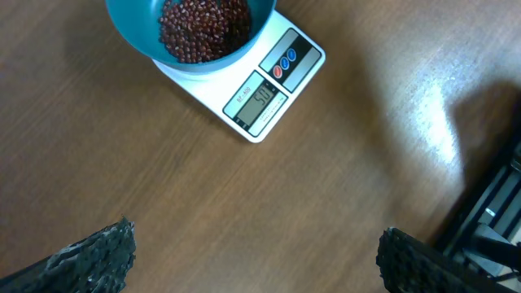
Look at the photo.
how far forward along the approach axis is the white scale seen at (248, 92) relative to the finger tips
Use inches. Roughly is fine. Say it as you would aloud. ten inches
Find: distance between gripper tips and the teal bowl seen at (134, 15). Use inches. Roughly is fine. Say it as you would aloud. eleven inches
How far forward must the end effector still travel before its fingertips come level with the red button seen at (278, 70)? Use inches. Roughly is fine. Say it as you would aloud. eleven inches
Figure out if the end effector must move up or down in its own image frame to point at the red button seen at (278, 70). up
